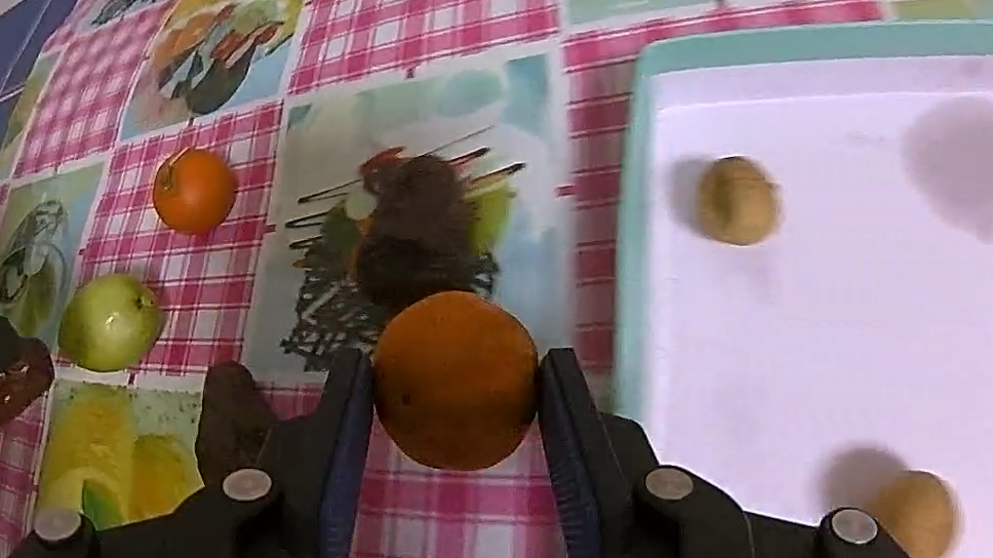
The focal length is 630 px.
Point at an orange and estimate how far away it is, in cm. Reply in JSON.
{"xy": [453, 363], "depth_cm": 11.7}
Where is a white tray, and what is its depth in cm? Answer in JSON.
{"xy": [950, 304], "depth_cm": 13.2}
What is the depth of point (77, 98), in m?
0.354
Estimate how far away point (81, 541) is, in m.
0.061
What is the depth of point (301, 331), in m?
0.214
